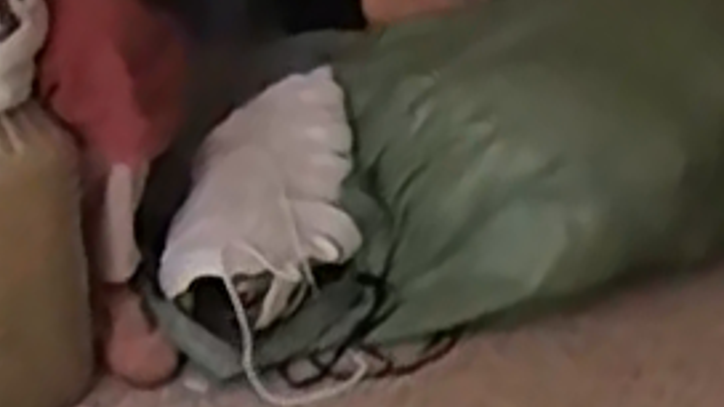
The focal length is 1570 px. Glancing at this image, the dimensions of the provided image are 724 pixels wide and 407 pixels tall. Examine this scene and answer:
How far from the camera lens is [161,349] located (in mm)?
1646

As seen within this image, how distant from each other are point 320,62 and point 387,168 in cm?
21.3

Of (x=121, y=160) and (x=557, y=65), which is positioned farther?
(x=557, y=65)

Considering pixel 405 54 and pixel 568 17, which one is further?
pixel 405 54

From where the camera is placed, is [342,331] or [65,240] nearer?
[65,240]

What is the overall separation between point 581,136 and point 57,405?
2.058 ft

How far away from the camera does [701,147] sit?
1792mm

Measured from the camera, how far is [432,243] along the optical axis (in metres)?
1.741

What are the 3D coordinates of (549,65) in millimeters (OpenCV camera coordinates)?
(205, -151, 1722)

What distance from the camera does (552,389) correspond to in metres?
1.652

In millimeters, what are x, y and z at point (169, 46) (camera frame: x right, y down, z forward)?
(-188, -153, 1533)

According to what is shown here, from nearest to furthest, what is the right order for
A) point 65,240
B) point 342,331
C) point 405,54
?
point 65,240 < point 342,331 < point 405,54

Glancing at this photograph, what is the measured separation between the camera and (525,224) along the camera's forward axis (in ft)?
5.611

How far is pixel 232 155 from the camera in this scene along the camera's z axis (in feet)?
5.721

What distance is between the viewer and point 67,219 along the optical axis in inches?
60.67

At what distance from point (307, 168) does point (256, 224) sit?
116mm

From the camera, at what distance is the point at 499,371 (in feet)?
5.550

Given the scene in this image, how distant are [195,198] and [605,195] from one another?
44.9cm

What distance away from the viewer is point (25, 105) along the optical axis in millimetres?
1452

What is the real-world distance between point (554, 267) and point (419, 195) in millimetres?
171

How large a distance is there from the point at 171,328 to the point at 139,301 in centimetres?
5.1

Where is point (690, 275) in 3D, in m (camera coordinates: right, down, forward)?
(0.386, 0.084, 1.837)

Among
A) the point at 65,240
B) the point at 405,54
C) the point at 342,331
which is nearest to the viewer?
the point at 65,240
